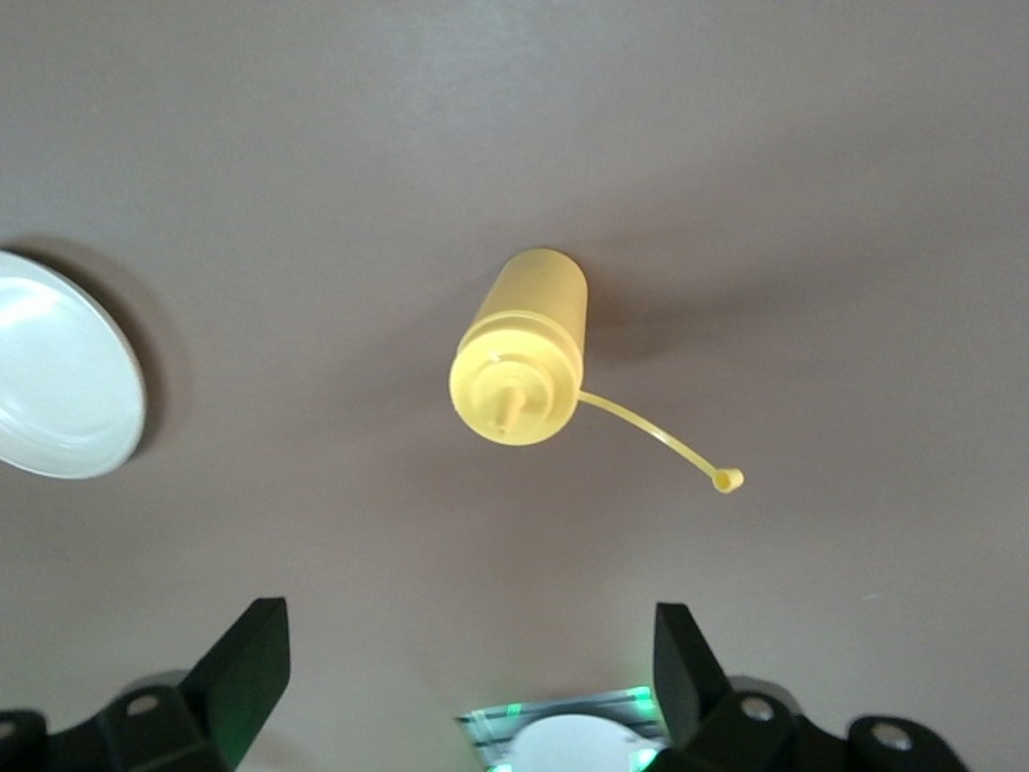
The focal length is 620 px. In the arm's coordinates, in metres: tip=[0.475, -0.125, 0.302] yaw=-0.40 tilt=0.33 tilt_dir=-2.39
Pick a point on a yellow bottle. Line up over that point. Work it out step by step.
Yellow bottle: at (516, 373)
Spot straight below the gripper: (531, 401)
Gap right in the picture ≈ -0.007 m
Gap up in the picture ≈ 0.013 m
Picture right, in the arm's axes = (cos(yaw), sin(yaw)) = (cos(-0.40), sin(-0.40)) = (0.921, -0.389)
Picture up, in the arm's axes = (-sin(yaw), cos(yaw)) = (0.389, 0.921)
Move = gap right × picture right + gap up × picture up = -0.007 × (0.921, -0.389) + 0.013 × (0.389, 0.921) = (-0.001, 0.015) m
New position = tip + move = (0.475, -0.125) + (-0.001, 0.015) = (0.474, -0.110) m
Distance to move = √((-0.001)² + 0.015²) = 0.015 m
Lined up already (within 0.02 m)? 0.015 < 0.02, so yes
